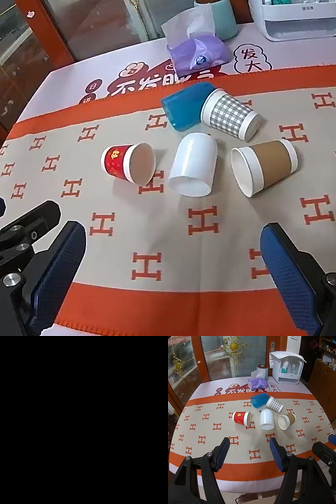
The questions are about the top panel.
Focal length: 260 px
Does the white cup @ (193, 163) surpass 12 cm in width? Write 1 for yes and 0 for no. 0
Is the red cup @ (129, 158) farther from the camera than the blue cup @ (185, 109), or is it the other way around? blue cup
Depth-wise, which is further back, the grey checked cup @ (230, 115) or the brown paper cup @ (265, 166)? grey checked cup
